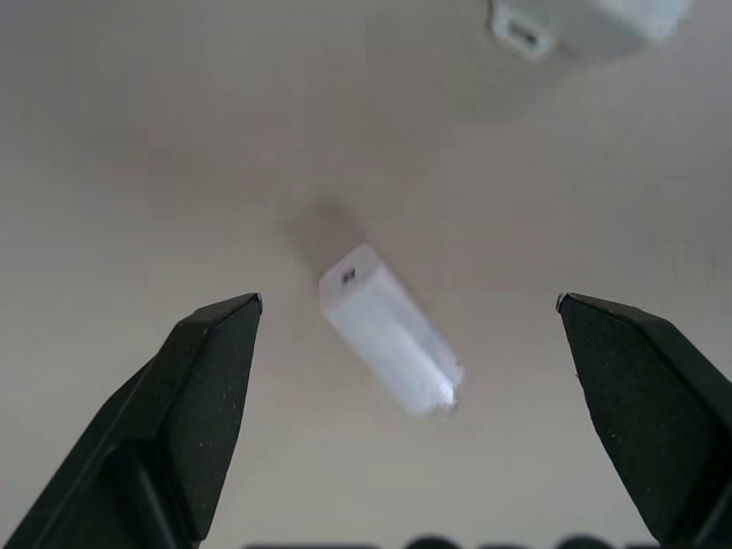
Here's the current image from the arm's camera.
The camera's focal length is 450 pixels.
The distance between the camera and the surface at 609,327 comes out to 8.2 centimeters.
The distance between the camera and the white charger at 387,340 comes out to 15.1 centimeters.
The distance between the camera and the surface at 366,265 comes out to 15.0 centimeters.
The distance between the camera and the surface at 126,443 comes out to 5.7 centimeters.
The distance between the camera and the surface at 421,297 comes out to 16.2 centimeters.
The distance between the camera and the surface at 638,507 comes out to 7.4 centimeters.
